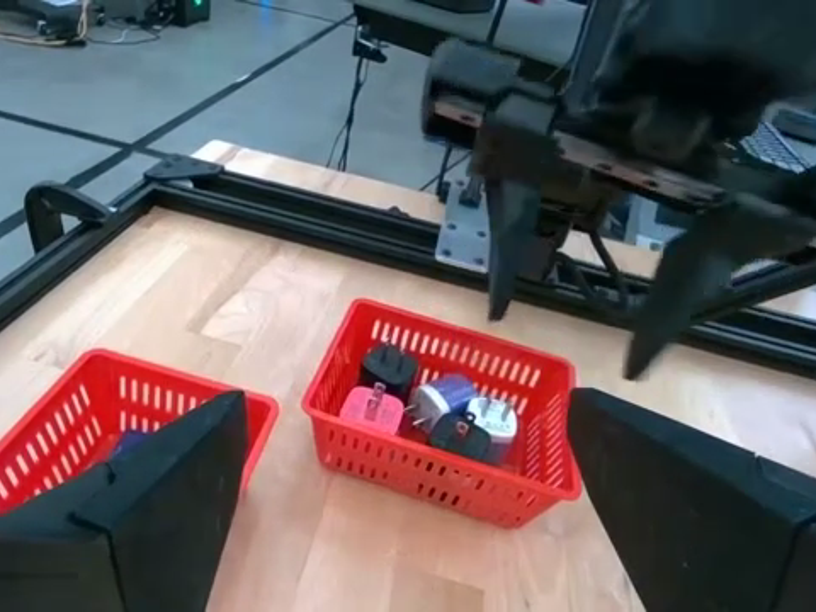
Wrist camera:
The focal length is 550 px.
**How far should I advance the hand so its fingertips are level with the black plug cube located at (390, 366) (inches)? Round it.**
around 9 in

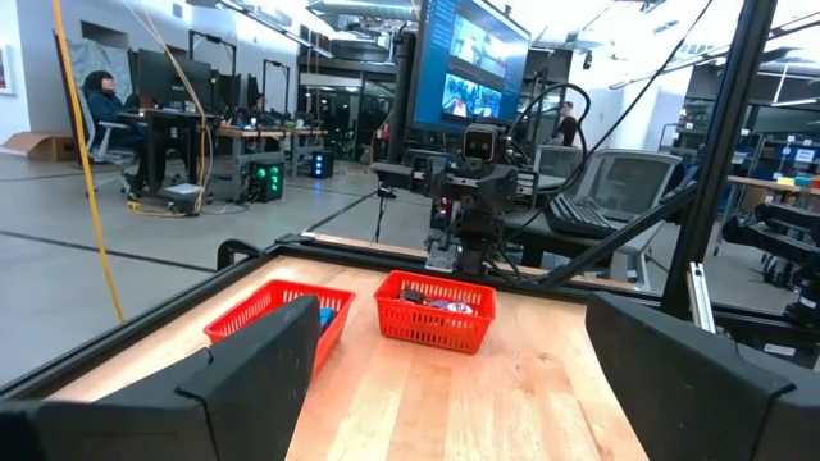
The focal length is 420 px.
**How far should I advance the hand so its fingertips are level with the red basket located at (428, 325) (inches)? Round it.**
around 14 in

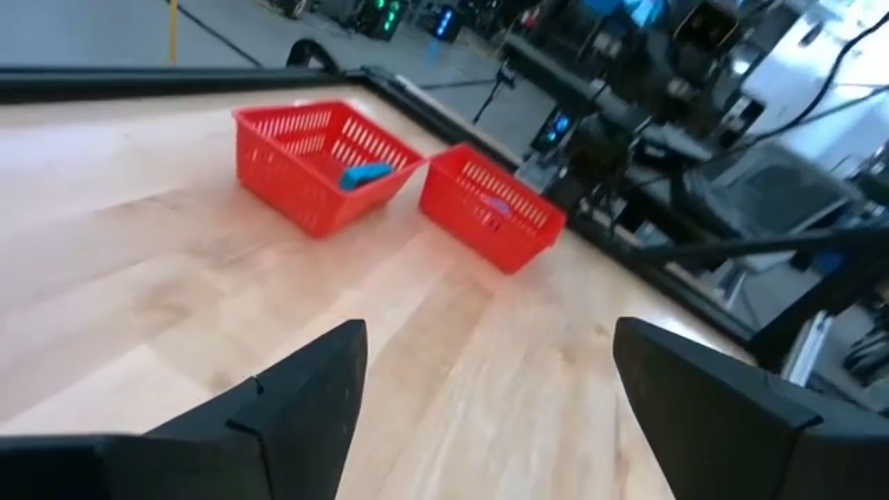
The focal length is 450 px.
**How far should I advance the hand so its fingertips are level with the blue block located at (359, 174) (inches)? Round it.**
around 12 in

